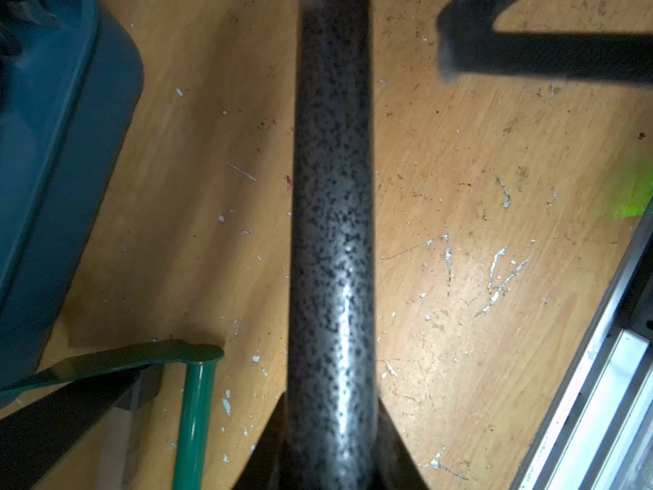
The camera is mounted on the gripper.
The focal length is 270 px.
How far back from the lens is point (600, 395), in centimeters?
22.1
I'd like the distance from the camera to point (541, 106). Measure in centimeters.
22.8
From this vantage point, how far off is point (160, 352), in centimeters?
20.5
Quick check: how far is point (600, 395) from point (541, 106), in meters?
0.221
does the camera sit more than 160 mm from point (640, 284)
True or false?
True
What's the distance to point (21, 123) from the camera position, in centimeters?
23.9
